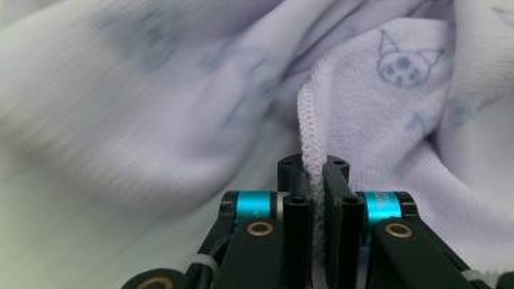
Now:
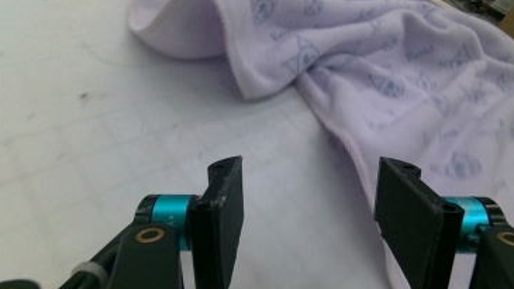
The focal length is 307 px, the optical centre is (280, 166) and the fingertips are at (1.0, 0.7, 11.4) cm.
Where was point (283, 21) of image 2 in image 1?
[216, 28]
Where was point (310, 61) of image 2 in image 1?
[272, 86]
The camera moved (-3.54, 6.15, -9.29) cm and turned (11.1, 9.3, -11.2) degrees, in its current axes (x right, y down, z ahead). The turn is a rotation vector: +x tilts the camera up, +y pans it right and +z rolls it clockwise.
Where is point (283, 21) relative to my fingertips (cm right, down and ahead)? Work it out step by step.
Same point in image 1: (216, 28)
Lens distortion: small
With the camera's turn undone = (216, 28) rotated by (-11.1, -9.3, 11.2) degrees = (190, 76)
Shift in x = 190 − 283 = -93 px
Pixels from centre = 190 − 280 = -90 px
Depth = (focal length × move right − pixels from centre × move ahead) / shift = (307 × (-3.54) − (-90) × (-9.29)) / (-93) = (-1086.78 − 836.1) / (-93) = -1922.88 / (-93) = 20.7 cm
Right of the camera = (x − centre x) × depth / focal length = (283 − 280) × 20.7 / 307 = 0.2 cm
Down from the camera = (y − centre y) × depth / focal length = (21 − 166) × 20.7 / 307 = -9.8 cm
From the fingertips = (right, down, depth) − fingertips = (0.2, -9.8, 20.7) − (1.0, 0.7, 11.4) = (-0.8, -10.5, 9.3) cm
Between the fingers? no
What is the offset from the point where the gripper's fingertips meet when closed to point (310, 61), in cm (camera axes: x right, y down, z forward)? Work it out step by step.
Same point in image 1: (272, 86)
Lens distortion: small
With the camera's turn undone = (272, 86) rotated by (-11.1, -9.3, 11.2) degrees = (233, 141)
Shift in y = 141 − 61 = 80 px
Pixels from centre = 141 − 166 = -25 px
Depth = (focal length × move down − pixels from centre × move ahead) / shift = (307 × 6.15 − (-25) × (-9.29)) / 80 = (1888.05 − 232.25) / 80 = 1655.8 / 80 = 20.7 cm
Right of the camera = (x − centre x) × depth / focal length = (310 − 280) × 20.7 / 307 = 2.0 cm
Down from the camera = (y − centre y) × depth / focal length = (61 − 166) × 20.7 / 307 = -7.1 cm
From the fingertips = (right, down, depth) − fingertips = (2.0, -7.1, 20.7) − (1.0, 0.7, 11.4) = (1.0, -7.8, 9.3) cm
Between the fingers? no
